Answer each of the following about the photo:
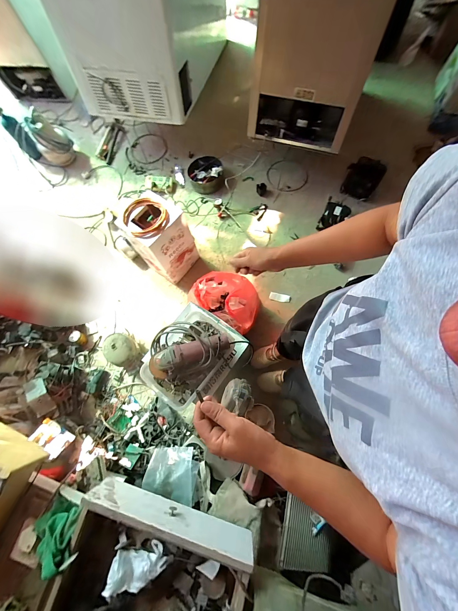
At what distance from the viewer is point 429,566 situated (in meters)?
0.164

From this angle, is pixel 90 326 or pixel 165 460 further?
pixel 90 326

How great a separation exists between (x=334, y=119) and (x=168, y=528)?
6.111 feet

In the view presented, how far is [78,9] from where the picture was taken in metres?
1.105

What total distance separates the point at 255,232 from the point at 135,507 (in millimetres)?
1461

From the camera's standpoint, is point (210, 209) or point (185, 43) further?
point (185, 43)

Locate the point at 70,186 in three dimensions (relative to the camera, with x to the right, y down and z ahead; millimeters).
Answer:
(-1103, -828, 1723)

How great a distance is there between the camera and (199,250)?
1598 millimetres

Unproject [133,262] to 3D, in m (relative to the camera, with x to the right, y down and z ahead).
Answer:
(-0.596, -0.267, 1.540)

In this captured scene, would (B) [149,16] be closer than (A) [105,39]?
Yes

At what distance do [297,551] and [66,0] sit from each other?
2.469m

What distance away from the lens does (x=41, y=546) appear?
2.084ft

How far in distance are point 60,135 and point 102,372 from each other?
1.617 m

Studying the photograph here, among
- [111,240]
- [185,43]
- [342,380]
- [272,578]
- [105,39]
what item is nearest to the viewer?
[342,380]

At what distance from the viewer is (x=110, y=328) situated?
4.827 ft

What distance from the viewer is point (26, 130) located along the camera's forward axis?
154.9 cm

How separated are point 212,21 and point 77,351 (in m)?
2.575

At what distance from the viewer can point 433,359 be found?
188mm

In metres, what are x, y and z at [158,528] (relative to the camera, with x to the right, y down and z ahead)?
(-0.177, 0.557, 0.622)

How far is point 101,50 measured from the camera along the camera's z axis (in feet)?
4.038

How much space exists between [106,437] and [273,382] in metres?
0.869

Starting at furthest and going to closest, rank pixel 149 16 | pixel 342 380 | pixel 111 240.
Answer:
pixel 111 240 > pixel 149 16 > pixel 342 380

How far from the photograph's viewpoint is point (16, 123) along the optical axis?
157.6 centimetres
